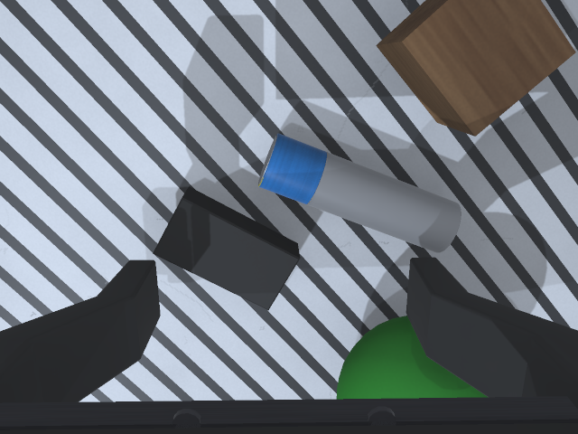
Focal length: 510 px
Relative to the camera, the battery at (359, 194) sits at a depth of 15.9 centimeters.
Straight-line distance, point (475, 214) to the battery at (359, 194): 5.0 centimeters.
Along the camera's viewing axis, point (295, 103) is 16.7 centimeters out.
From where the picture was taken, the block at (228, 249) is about 16.5 centimeters away.
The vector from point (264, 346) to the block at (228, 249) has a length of 4.9 centimeters.
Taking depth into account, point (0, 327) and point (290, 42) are 14.6 centimeters apart.
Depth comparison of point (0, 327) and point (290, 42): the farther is point (0, 327).
